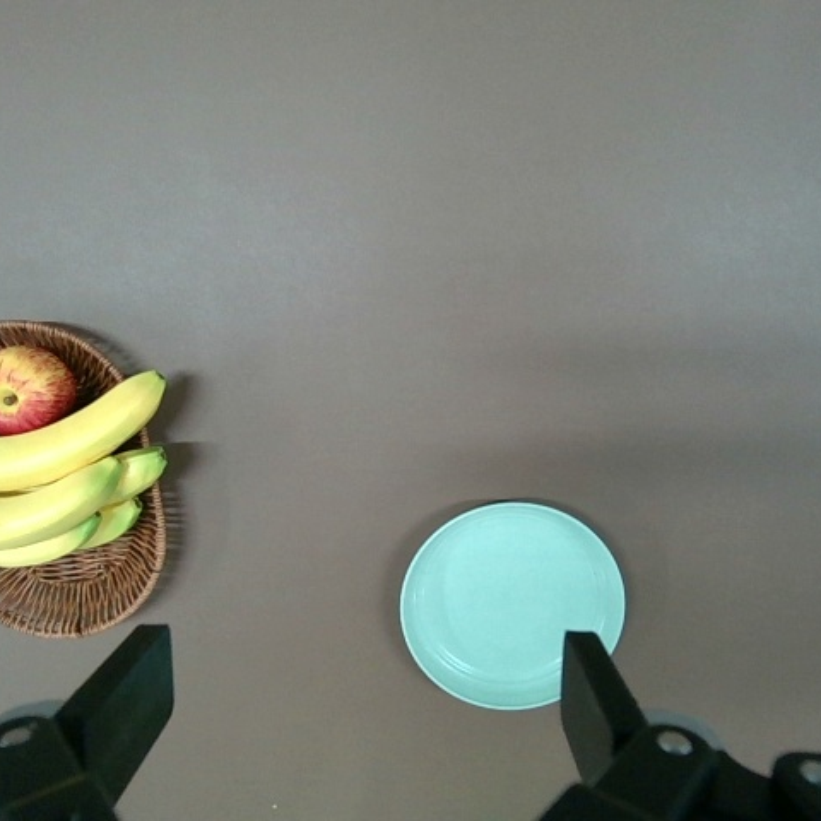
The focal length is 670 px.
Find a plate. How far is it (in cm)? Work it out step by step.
Pixel: (513, 573)
Endpoints: (430, 676), (590, 530)
Span in pixels = √((590 − 430)² + (676 − 530)²) = 217 px
Actual span ≈ 19.9 cm
Distance = focal length × actual span / span in pixels = 670 × 19.9 / 217 = 61.4 cm
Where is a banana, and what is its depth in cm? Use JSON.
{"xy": [38, 457], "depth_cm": 50.0}
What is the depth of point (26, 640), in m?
0.62
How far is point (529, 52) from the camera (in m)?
0.53
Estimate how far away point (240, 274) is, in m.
0.56
